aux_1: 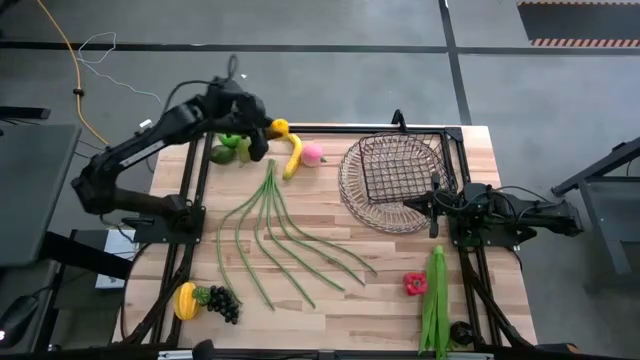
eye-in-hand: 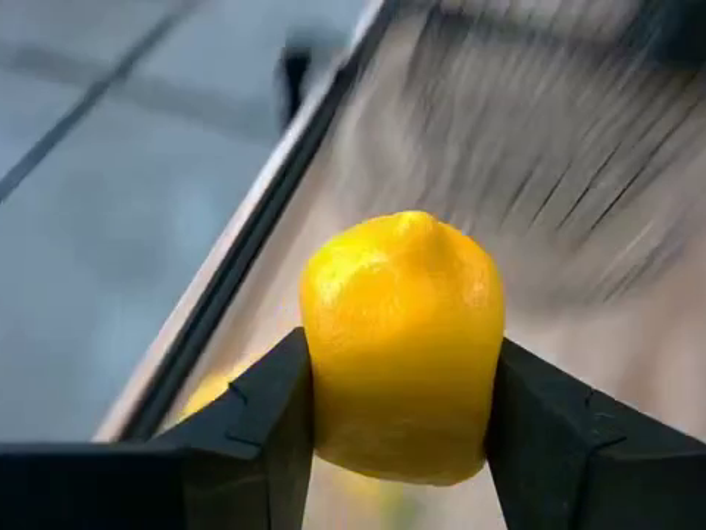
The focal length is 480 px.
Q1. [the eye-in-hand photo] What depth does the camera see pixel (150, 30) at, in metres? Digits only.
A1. 2.05

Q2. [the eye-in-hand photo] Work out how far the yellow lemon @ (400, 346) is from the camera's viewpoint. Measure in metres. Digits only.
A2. 0.08

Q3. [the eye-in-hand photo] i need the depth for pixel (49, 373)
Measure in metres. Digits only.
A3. 1.26

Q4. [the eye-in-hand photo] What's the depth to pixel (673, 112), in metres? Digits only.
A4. 0.55

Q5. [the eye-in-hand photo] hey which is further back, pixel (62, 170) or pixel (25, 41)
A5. pixel (25, 41)

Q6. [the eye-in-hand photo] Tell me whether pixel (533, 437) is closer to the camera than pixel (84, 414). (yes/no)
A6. yes

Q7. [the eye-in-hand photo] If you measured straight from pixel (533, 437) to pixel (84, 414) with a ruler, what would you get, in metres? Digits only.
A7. 1.38

